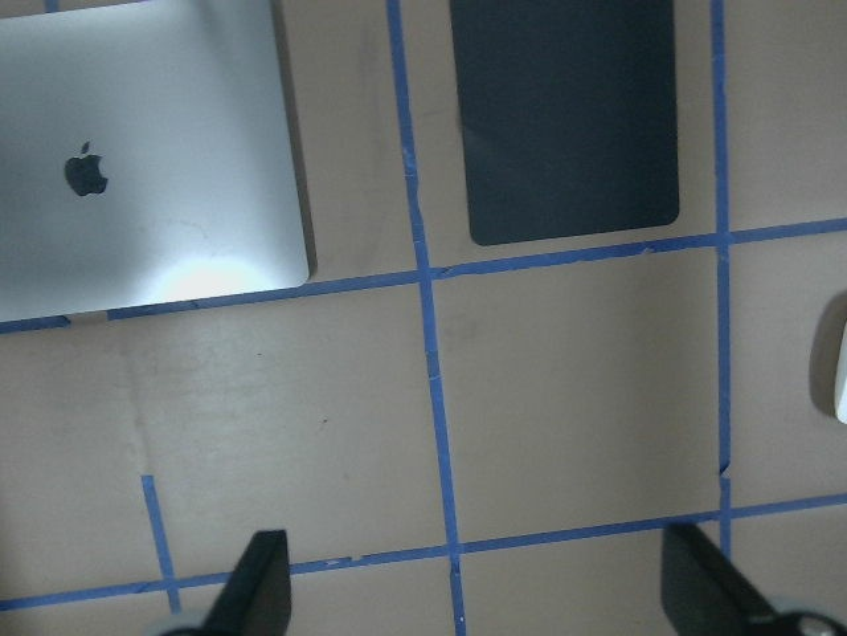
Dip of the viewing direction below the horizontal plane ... 78 degrees
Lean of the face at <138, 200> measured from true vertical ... 89 degrees
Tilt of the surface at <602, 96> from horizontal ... 1 degree
